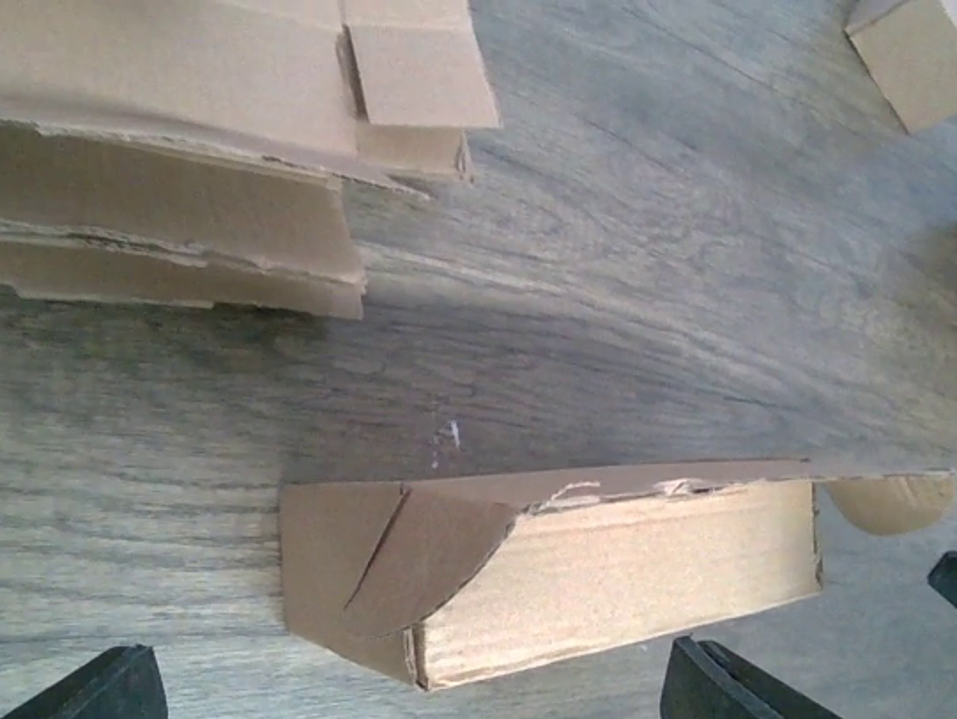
- From the jaws, how far left or right is the box near x=444, y=583?
- right 0.7 cm
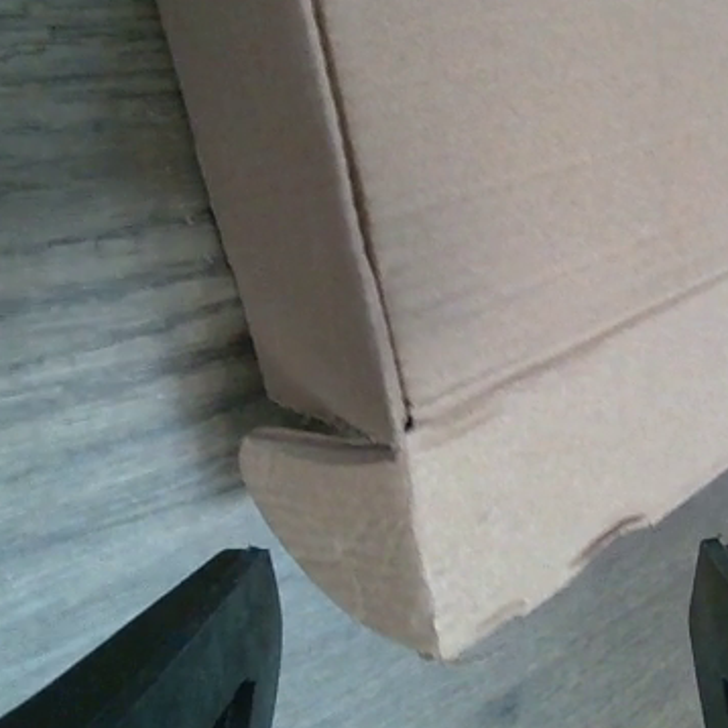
- From the jaws, how far left or right is the cardboard near x=539, y=106?
- right 1.0 cm
